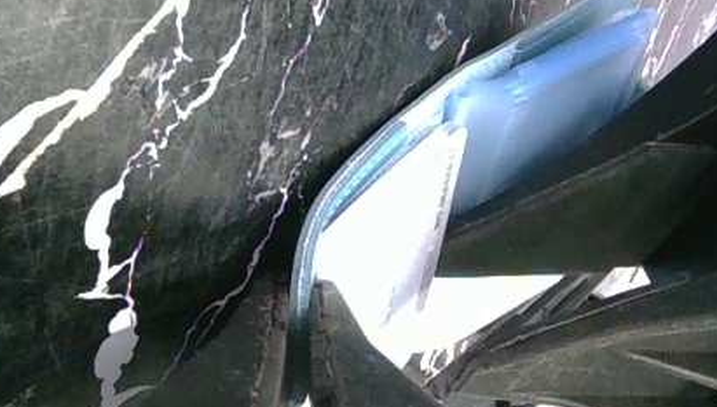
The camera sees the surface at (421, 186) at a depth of 0.169 metres.
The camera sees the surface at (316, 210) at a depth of 0.134 metres.
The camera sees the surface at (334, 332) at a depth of 0.111 metres.
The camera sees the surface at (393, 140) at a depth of 0.152 metres.
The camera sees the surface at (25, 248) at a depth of 0.091 metres.
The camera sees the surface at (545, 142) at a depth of 0.202 metres.
